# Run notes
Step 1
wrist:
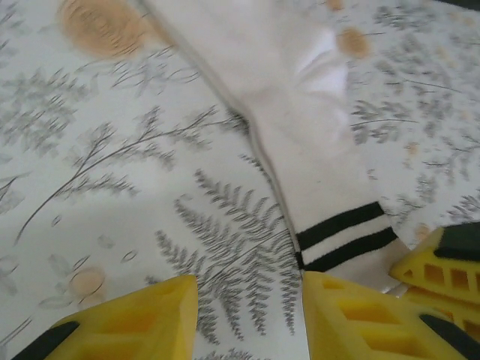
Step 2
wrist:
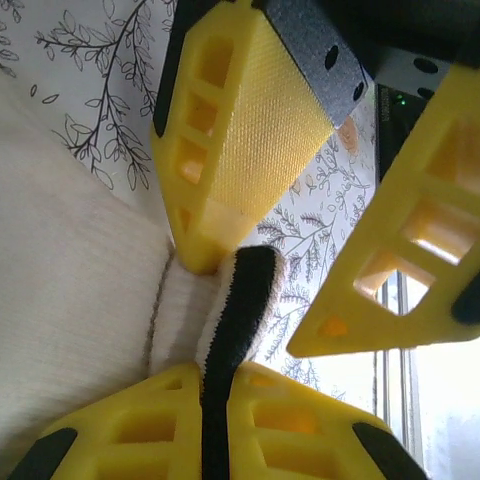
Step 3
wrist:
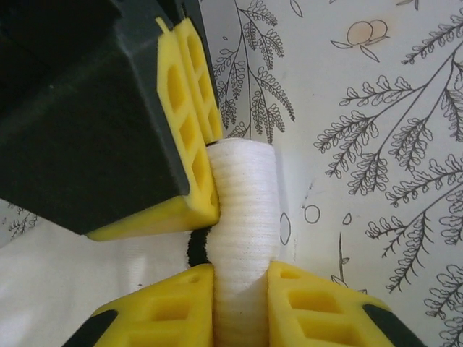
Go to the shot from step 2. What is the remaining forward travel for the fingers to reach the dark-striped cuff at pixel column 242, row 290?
Approx. 0.008 meters.
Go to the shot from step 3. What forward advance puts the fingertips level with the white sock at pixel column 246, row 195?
About 0.007 meters, forward only.
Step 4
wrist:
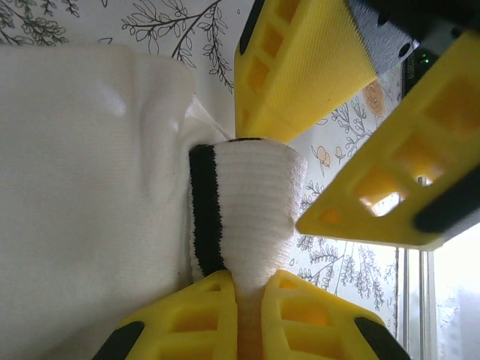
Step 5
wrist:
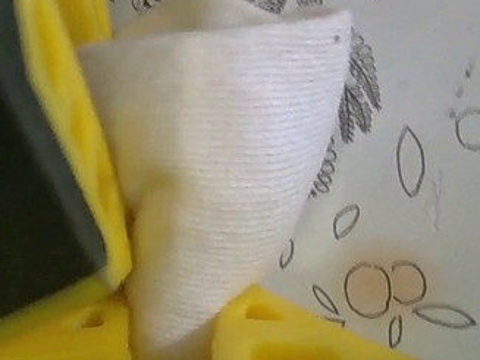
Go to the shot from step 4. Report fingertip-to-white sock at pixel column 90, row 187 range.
About 0.056 meters from the white sock at pixel column 90, row 187.
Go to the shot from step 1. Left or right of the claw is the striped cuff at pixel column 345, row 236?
Right, judging by the image.
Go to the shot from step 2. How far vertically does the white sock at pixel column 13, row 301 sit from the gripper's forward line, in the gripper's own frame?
A correction of 0.025 meters up.
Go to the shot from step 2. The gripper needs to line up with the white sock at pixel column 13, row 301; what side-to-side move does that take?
Looks like 0.042 meters left.
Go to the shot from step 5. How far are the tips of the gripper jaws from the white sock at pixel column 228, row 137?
Something like 0.034 meters.
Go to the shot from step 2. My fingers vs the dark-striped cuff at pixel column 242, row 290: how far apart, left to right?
Close to 0.007 meters right.
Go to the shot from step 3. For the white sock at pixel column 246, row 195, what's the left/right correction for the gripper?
Just about 0.002 meters right.
